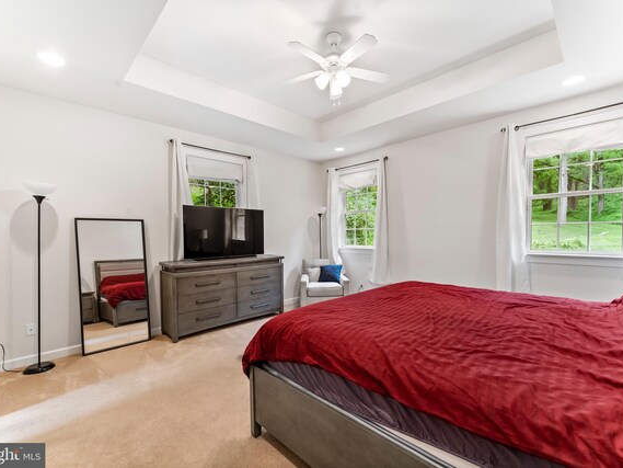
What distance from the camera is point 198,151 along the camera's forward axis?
3.96 meters

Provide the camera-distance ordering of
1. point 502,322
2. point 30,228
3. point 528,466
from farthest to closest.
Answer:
point 30,228, point 502,322, point 528,466

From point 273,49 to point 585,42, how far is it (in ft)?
7.94

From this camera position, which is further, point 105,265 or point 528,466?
point 105,265

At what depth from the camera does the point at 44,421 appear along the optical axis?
1986mm

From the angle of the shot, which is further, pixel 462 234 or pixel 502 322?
pixel 462 234

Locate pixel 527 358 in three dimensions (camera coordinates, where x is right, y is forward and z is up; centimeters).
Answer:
(88, 115, -51)

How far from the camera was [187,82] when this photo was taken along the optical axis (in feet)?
9.92

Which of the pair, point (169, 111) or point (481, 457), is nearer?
point (481, 457)

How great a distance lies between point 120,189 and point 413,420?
12.0ft

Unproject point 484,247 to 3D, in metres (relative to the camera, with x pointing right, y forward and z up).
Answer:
(2.12, 3.48, -0.16)

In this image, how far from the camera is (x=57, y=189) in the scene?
9.91 feet

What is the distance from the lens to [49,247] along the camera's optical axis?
2.98 m

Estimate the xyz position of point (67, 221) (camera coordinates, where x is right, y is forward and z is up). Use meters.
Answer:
(-2.52, 3.08, 0.13)

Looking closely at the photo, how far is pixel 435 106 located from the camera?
3.12 metres

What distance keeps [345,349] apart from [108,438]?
1.63 m

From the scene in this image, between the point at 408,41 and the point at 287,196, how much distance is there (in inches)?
117

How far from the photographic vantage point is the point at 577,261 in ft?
9.46

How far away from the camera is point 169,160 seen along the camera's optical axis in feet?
12.3

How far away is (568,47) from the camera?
212cm

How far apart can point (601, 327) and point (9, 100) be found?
4865 mm

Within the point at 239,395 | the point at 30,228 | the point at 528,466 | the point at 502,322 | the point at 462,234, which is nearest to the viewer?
the point at 528,466

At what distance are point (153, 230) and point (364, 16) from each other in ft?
10.4
